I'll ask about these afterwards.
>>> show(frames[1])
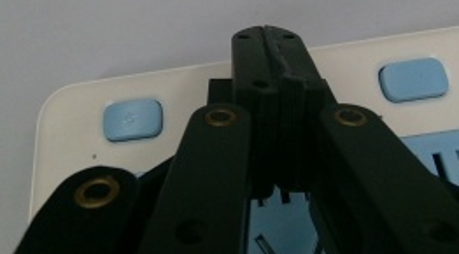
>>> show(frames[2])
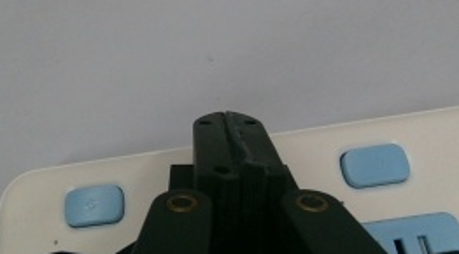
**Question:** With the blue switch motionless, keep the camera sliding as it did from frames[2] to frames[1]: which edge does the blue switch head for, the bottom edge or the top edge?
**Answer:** the top edge

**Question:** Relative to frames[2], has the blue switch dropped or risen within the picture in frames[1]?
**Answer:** risen

